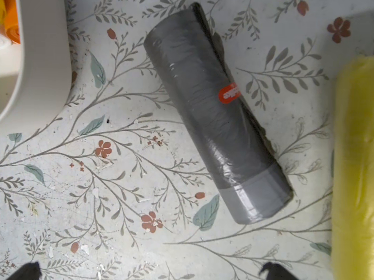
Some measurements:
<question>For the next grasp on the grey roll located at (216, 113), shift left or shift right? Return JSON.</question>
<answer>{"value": "right"}</answer>
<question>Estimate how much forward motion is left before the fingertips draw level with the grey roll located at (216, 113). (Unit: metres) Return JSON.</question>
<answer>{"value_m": 0.089}</answer>
